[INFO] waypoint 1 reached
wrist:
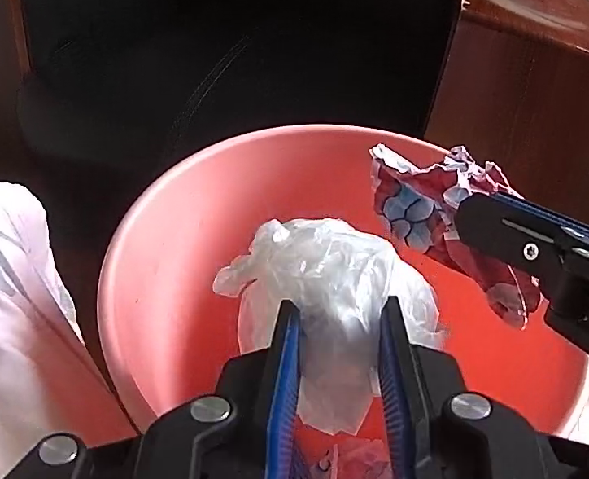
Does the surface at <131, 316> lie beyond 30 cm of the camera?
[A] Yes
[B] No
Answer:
B
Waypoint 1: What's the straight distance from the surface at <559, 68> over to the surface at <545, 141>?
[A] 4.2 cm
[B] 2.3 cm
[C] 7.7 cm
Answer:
C
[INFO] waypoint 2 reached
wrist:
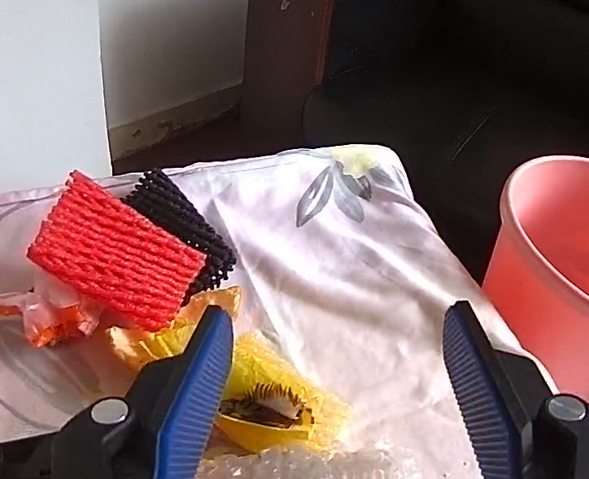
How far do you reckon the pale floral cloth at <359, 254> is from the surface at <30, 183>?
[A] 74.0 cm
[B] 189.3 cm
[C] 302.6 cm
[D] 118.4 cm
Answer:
A
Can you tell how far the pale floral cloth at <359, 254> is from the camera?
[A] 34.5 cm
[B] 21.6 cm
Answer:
A
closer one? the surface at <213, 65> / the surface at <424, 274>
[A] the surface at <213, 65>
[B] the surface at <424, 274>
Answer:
B
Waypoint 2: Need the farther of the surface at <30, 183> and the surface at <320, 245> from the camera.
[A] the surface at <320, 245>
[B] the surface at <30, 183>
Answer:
B
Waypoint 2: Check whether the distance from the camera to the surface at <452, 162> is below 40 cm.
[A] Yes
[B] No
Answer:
B
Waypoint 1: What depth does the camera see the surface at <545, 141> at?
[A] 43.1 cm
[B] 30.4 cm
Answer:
A
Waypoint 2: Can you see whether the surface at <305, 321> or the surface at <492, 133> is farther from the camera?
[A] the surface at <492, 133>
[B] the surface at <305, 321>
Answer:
A
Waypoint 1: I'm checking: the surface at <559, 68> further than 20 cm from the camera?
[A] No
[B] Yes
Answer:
B
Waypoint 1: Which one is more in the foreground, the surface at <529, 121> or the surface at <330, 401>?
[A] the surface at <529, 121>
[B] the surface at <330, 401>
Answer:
B
